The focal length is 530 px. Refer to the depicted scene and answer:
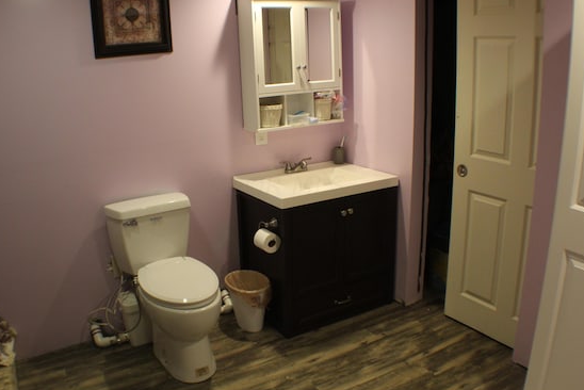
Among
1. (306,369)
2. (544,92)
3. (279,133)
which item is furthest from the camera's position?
(279,133)

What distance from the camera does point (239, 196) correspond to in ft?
10.6

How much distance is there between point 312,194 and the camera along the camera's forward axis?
2.88 metres

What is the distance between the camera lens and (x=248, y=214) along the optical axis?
3209 mm

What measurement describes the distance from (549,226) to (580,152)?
65cm

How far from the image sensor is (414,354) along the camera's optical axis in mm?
2854

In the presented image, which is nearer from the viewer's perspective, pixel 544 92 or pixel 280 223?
pixel 544 92

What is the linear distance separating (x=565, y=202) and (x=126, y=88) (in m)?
2.13

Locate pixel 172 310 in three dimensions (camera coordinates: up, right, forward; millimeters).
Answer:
(-537, -557, 2477)

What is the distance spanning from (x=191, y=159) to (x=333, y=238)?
932 mm

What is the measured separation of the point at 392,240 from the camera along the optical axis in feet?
10.8

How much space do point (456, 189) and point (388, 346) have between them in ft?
3.08

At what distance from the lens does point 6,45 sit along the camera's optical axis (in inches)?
97.6

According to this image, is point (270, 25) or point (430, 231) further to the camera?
point (430, 231)

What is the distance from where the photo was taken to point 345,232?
3.08 metres

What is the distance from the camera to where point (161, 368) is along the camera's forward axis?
2.77 m

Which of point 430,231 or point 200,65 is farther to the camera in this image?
point 430,231

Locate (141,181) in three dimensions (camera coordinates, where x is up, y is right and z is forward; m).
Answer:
(0.07, -0.84, 2.94)

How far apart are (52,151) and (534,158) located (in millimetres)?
2377

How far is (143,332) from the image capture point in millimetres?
2980

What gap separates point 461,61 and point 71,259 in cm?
232

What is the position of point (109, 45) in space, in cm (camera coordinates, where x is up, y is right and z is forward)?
(77, -94, 270)

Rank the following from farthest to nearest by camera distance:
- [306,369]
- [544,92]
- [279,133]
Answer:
1. [279,133]
2. [306,369]
3. [544,92]
